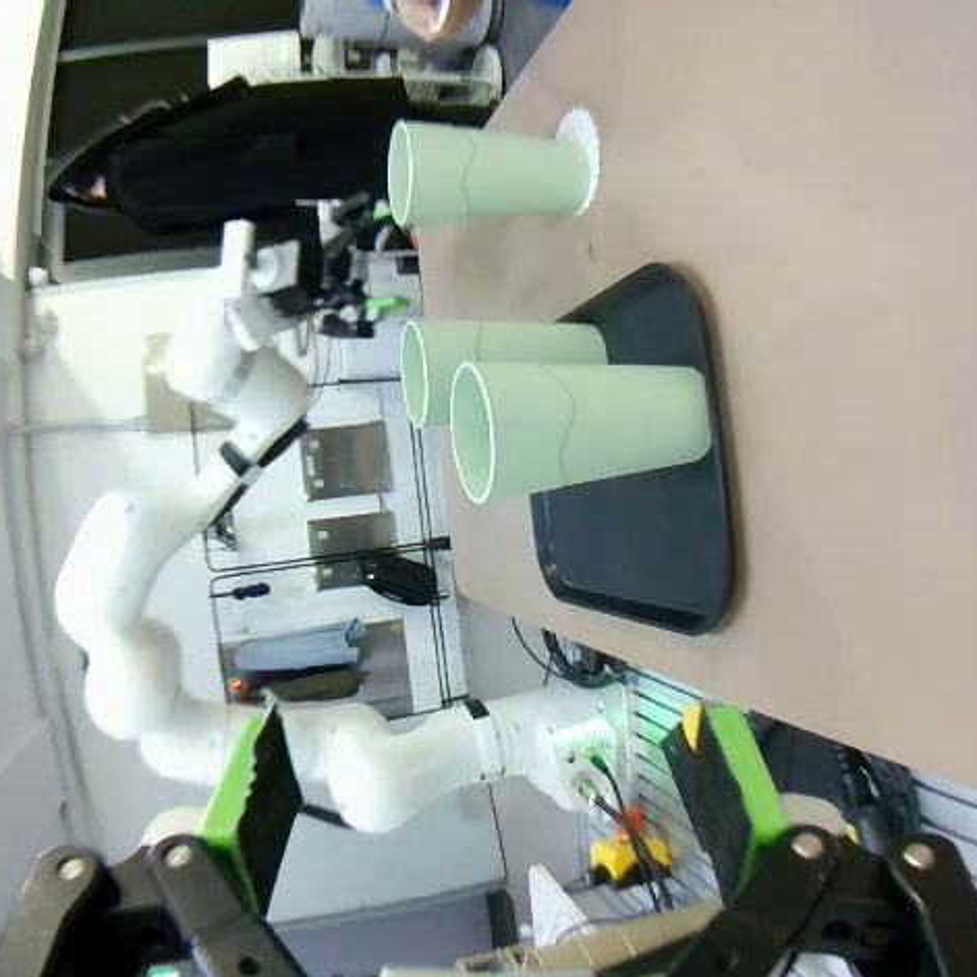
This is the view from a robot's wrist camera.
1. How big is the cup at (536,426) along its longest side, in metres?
It's about 0.171 metres long.
